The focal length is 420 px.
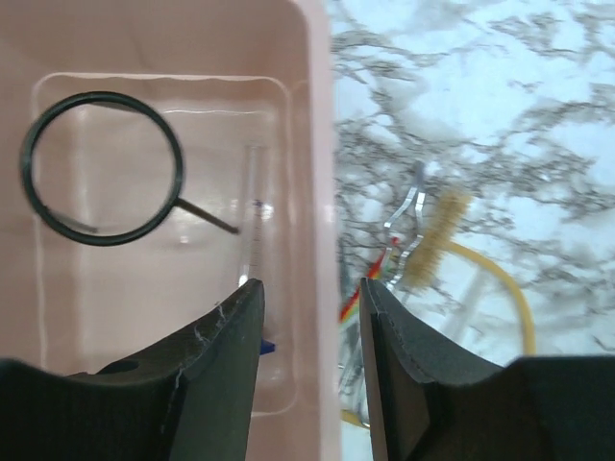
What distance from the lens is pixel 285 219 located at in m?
0.36

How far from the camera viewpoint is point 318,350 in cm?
21.6

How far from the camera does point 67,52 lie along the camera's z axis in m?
0.28

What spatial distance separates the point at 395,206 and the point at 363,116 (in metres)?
0.08

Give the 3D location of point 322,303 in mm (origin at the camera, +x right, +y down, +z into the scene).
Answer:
(8, 38, 216)

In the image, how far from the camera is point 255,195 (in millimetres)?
356

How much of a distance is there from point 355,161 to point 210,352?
30.0 centimetres

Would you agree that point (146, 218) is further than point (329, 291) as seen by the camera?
Yes

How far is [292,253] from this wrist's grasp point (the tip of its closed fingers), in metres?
0.21

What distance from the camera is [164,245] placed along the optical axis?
34.9cm

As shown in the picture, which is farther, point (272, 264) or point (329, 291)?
point (272, 264)

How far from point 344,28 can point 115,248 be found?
10.59 inches

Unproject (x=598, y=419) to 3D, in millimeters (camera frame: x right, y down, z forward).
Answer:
(22, 14, 30)

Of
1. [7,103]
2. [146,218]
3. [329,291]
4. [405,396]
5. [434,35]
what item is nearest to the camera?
[405,396]

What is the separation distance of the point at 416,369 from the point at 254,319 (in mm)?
69

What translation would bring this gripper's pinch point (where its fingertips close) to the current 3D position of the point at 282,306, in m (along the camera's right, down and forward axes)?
(-0.023, 0.045, 0.209)

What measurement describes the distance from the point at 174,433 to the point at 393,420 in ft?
0.14

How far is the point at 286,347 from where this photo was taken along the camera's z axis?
0.35 m

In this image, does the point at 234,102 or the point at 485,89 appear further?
the point at 485,89

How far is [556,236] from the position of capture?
37.8 centimetres

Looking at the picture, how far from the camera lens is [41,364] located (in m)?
0.32

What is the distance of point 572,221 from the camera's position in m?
0.38

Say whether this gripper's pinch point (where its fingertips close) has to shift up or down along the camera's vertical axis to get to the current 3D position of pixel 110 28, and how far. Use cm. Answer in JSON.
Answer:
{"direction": "up", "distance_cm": 13.9}

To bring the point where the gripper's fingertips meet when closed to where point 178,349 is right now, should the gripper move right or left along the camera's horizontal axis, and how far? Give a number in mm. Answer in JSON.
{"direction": "left", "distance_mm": 28}

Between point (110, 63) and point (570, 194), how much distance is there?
40.4 cm

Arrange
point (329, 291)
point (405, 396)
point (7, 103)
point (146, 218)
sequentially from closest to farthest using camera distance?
point (405, 396)
point (329, 291)
point (7, 103)
point (146, 218)

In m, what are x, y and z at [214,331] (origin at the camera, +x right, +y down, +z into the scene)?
(-0.021, 0.023, 0.095)
